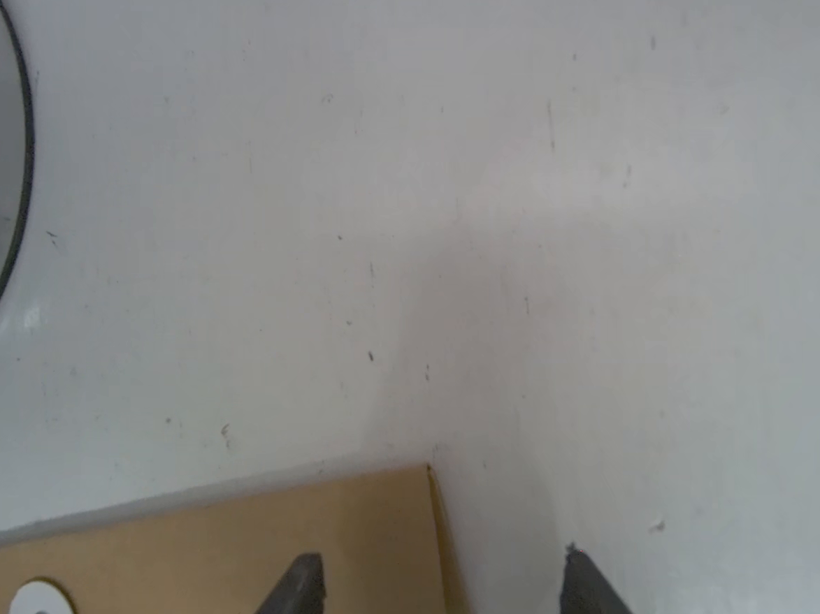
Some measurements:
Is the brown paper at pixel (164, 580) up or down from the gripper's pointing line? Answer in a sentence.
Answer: You'd move down.
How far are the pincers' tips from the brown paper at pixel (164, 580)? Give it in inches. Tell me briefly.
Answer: Looks like 3.3 in.
